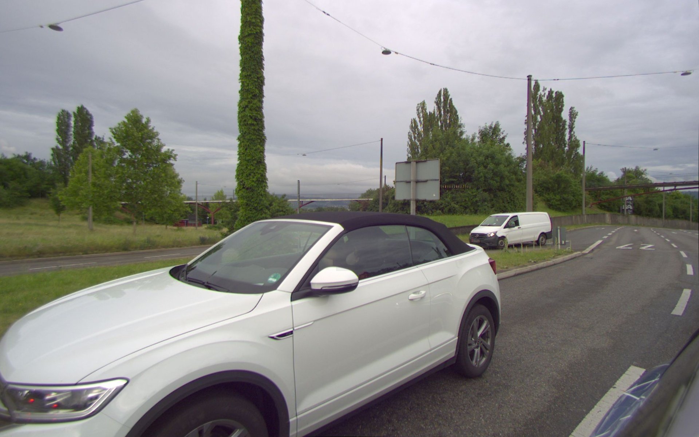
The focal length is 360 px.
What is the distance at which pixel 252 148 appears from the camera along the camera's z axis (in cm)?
1423

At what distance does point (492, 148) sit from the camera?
32809 millimetres

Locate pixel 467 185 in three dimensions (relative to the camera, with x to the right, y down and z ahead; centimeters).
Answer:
(1136, -257, 3350)

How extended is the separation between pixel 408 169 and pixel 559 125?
77506mm

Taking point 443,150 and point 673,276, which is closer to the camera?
point 673,276

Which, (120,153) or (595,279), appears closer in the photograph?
(595,279)

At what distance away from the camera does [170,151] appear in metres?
30.3

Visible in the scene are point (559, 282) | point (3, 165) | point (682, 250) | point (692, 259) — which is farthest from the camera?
point (3, 165)

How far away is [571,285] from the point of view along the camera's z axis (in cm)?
791

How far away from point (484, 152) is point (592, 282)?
26.8 meters

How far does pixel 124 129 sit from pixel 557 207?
47812 millimetres

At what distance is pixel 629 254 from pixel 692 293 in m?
8.54

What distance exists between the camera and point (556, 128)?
77.1 meters

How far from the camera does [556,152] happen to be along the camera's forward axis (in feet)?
245

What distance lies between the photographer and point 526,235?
64.9 ft

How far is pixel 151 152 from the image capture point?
29.6 meters

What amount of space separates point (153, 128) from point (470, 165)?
90.2 ft

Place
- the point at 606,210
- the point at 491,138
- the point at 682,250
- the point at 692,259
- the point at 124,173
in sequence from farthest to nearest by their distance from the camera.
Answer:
the point at 606,210, the point at 491,138, the point at 124,173, the point at 682,250, the point at 692,259

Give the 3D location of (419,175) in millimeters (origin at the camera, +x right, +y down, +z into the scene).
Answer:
(2934, -1470, 14166)

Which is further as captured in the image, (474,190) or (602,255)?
(474,190)

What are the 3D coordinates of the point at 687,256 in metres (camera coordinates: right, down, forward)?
(13.02, 1.56, 13.74)

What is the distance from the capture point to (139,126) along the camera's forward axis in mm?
29509

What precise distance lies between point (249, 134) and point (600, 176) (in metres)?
83.6
